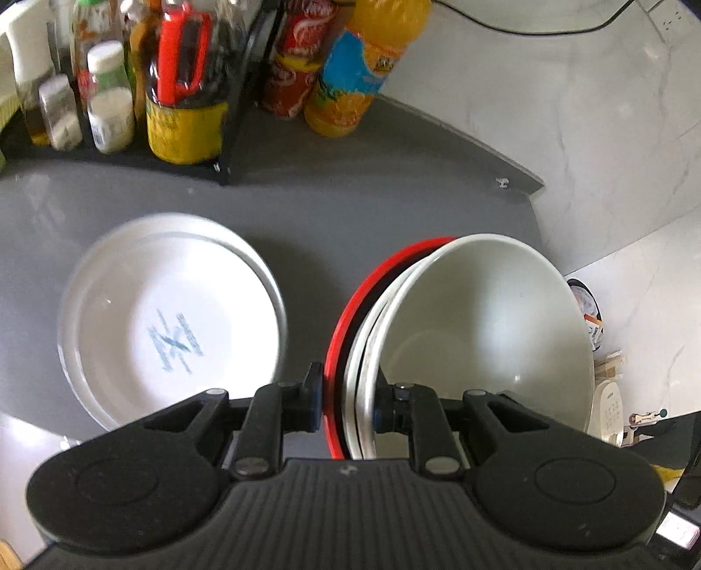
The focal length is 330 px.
**Question:** Do you see a plain white bowl anywhere?
**Answer:** yes

**Question:** So is pixel (x=253, y=97) further from the camera than 0.8 m, would you say?
**Answer:** no

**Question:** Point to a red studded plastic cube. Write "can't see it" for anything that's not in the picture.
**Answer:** can't see it

**Question:** Where in the image do you see a grey counter, and how far from the camera (in m)? Write "can't see it" for anything that's not in the picture.
**Answer:** (x=394, y=197), 0.437 m

